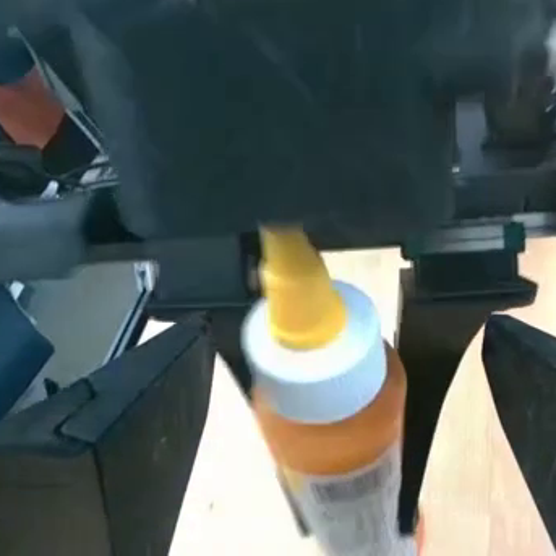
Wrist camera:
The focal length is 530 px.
**Sideways adjustment for the bottle at (329, 383) (cm)?**
left by 0.5

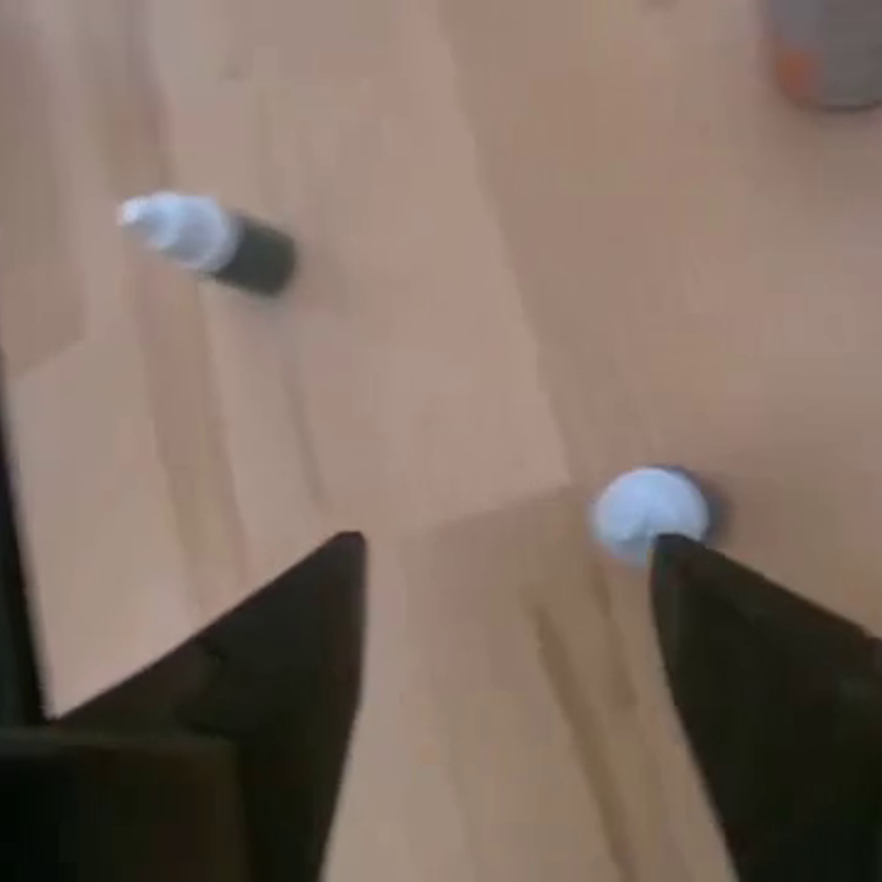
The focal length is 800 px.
**Sideways adjustment for the white cap at (187, 229) (cm)?**
left by 7.1

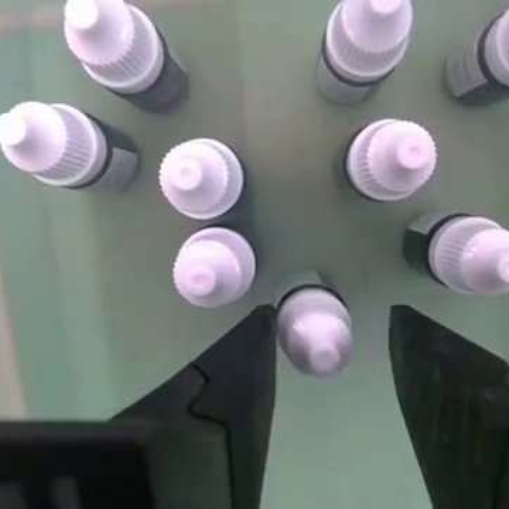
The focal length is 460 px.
**Sideways adjustment for the tiny bottle at (60, 146) (cm)?**
left by 5.5

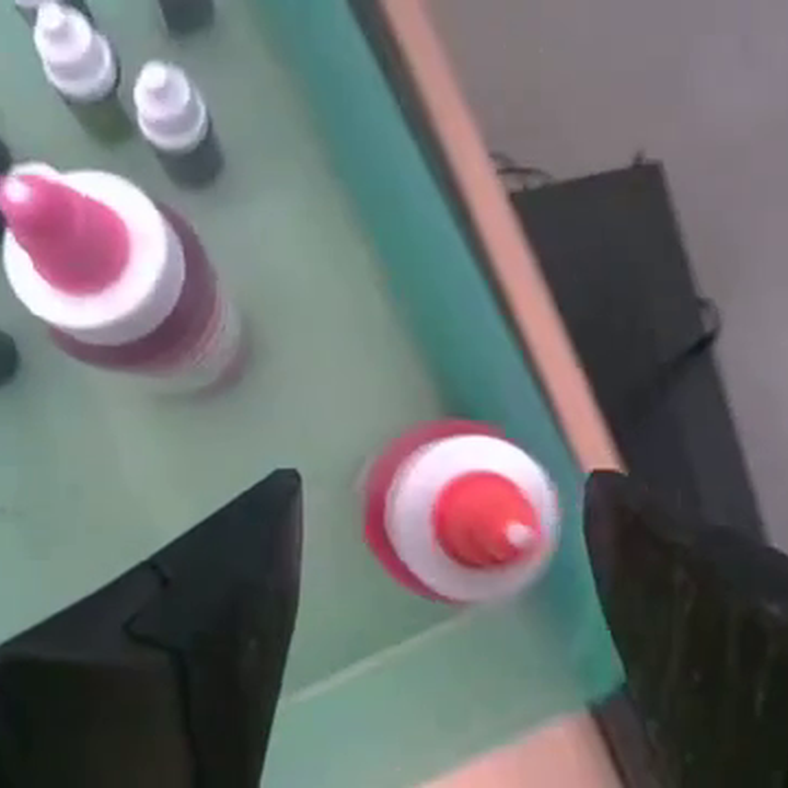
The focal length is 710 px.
**Sideways adjustment for the pink bottle at (110, 274) (cm)?**
left by 5.0

